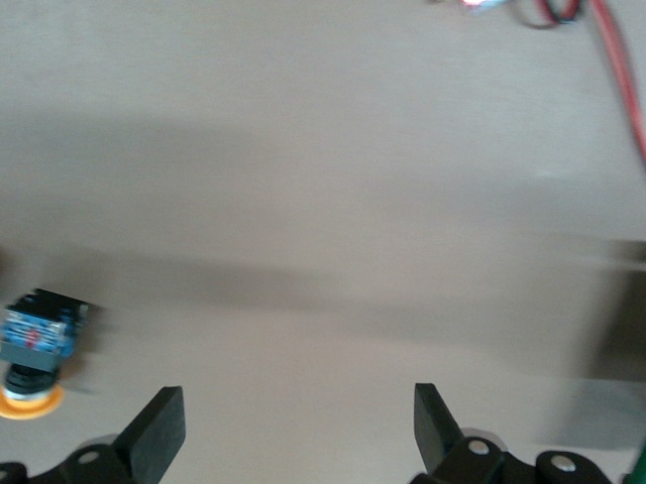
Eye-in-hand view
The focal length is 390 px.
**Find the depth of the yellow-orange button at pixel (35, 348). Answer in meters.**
~0.248 m

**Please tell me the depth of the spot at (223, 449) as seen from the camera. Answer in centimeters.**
~31.8 cm

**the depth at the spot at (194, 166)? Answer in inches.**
~9.5 in

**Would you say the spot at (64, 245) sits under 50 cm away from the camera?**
yes

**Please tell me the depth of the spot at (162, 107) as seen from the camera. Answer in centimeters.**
~22.8 cm

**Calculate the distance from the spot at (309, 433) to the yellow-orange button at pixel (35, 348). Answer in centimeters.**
~20.5 cm

